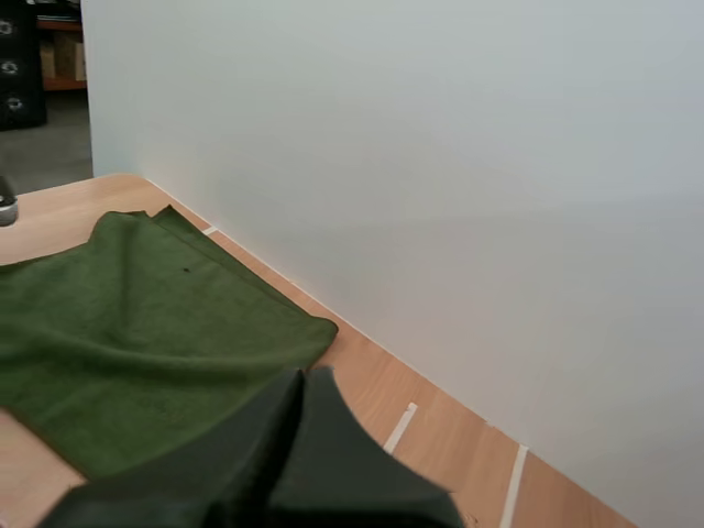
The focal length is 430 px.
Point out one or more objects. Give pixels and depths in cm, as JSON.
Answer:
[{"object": "towel", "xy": [132, 330], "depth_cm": 53.4}]

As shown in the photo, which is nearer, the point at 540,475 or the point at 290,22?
the point at 290,22

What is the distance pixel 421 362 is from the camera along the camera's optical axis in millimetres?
648

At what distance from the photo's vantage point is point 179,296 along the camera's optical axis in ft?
1.979

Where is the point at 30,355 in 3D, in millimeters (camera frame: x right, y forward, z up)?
(-359, 464, -97)

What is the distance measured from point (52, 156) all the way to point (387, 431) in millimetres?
2045

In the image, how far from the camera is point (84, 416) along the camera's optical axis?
0.439 metres

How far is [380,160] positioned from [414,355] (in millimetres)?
298

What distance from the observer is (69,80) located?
7.268ft

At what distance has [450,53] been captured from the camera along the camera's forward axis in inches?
17.79

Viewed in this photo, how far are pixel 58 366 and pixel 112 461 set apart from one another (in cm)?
13.1

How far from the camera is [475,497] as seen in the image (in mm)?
526

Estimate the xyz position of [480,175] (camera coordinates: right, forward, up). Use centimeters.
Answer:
(14.2, 49.0, 10.6)

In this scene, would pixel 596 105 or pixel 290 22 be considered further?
pixel 290 22

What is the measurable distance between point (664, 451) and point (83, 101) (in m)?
2.860

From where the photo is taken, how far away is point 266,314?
639 millimetres

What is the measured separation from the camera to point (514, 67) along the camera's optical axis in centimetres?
42.9
